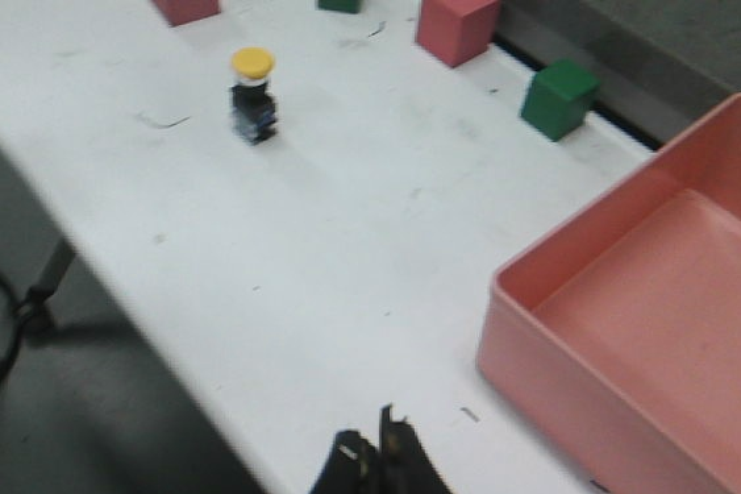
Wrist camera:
### Looking at the green cube at column 562, row 88, how wide is it? A rough figure will do.
Something like 6 cm.

